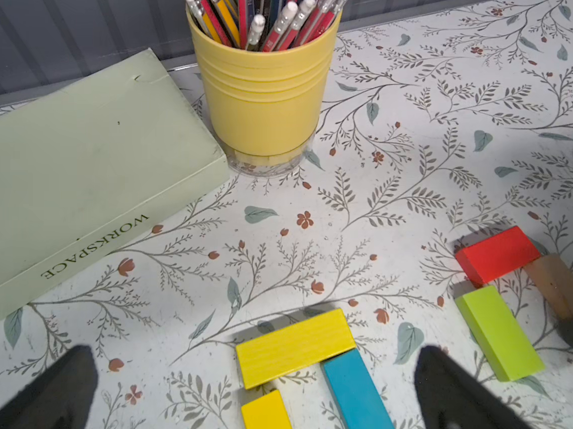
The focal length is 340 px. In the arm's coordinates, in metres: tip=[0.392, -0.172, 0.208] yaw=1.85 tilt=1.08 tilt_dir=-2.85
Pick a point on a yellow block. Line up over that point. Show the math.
Yellow block: pixel (271, 355)
Going straight down, the gripper lands at: (256, 398)
Gap right in the picture ≈ 0.012 m
Gap up in the picture ≈ 0.027 m
Picture right, in the arm's axes = (cos(yaw), sin(yaw)) = (cos(1.85), sin(1.85)) = (-0.276, 0.961)
Picture up, in the arm's axes = (-sin(yaw), cos(yaw)) = (-0.961, -0.276)
Move = gap right · picture right + gap up · picture up = 0.012 · (-0.276, 0.961) + 0.027 · (-0.961, -0.276) = (-0.029, 0.004) m
New position = tip + move = (0.392, -0.172) + (-0.029, 0.004) = (0.363, -0.168) m
Distance to move = √((-0.029)² + 0.004²) = 0.029 m
Lined up before moving (within 0.02 m)? 0.029 ≥ 0.02, so no
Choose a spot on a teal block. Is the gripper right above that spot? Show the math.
Teal block: pixel (365, 416)
Going straight down, the gripper lands at: (256, 398)
Gap right in the picture ≈ 0.076 m
Gap up in the picture ≈ -0.009 m
Picture right, in the arm's axes = (cos(yaw), sin(yaw)) = (cos(1.85), sin(1.85)) = (-0.276, 0.961)
Picture up, in the arm's axes = (-sin(yaw), cos(yaw)) = (-0.961, -0.276)
Move = gap right · picture right + gap up · picture up = 0.076 · (-0.276, 0.961) + (-0.009) · (-0.961, -0.276) = (-0.012, 0.076) m
New position = tip + move = (0.392, -0.172) + (-0.012, 0.076) = (0.380, -0.096) m
Distance to move = √((-0.012)² + 0.076²) = 0.077 m
Lined up (within 0.02 m)? 0.077 ≥ 0.02, so no
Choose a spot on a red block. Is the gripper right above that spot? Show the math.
Red block: pixel (506, 251)
Going straight down, the gripper lands at: (256, 398)
Gap right in the picture ≈ 0.216 m
Gap up in the picture ≈ 0.100 m
Picture right, in the arm's axes = (cos(yaw), sin(yaw)) = (cos(1.85), sin(1.85)) = (-0.276, 0.961)
Picture up, in the arm's axes = (-sin(yaw), cos(yaw)) = (-0.961, -0.276)
Move = gap right · picture right + gap up · picture up = 0.216 · (-0.276, 0.961) + 0.100 · (-0.961, -0.276) = (-0.156, 0.180) m
New position = tip + move = (0.392, -0.172) + (-0.156, 0.180) = (0.236, 0.008) m
Distance to move = √((-0.156)² + 0.180²) = 0.238 m
Lined up (within 0.02 m)? 0.238 ≥ 0.02, so no
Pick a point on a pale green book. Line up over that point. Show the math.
Pale green book: pixel (34, 192)
Going straight down, the gripper lands at: (256, 398)
Gap right in the picture ≈ -0.201 m
Gap up in the picture ≈ 0.147 m
Picture right, in the arm's axes = (cos(yaw), sin(yaw)) = (cos(1.85), sin(1.85)) = (-0.276, 0.961)
Picture up, in the arm's axes = (-sin(yaw), cos(yaw)) = (-0.961, -0.276)
Move = gap right · picture right + gap up · picture up = -0.201 · (-0.276, 0.961) + 0.147 · (-0.961, -0.276) = (-0.086, -0.234) m
New position = tip + move = (0.392, -0.172) + (-0.086, -0.234) = (0.306, -0.406) m
Distance to move = √((-0.086)² + (-0.234)²) = 0.249 m
Lined up before moving (within 0.02 m)? 0.249 ≥ 0.02, so no
